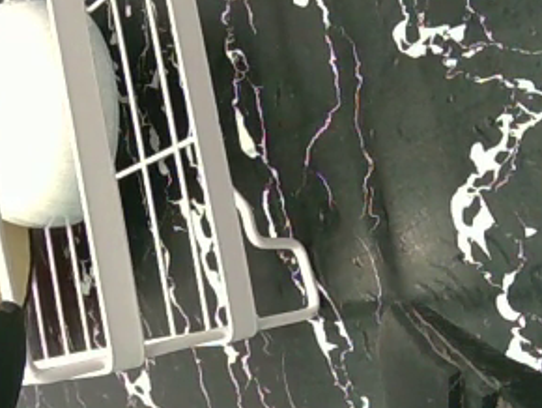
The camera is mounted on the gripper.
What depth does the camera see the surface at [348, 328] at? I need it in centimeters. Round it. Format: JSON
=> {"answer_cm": 31}
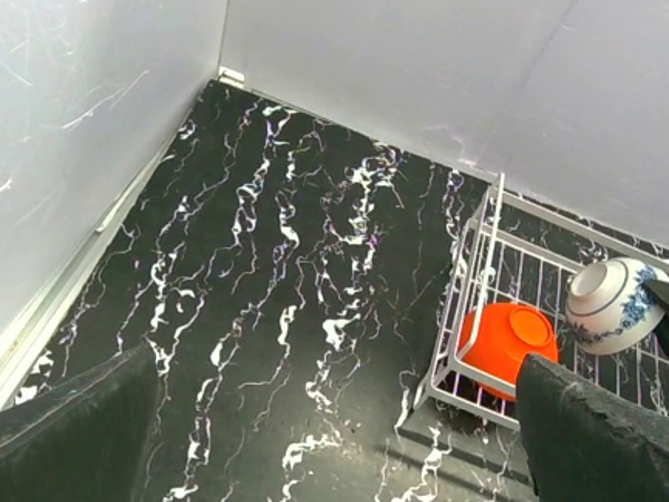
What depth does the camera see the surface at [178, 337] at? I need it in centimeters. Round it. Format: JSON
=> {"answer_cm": 60}
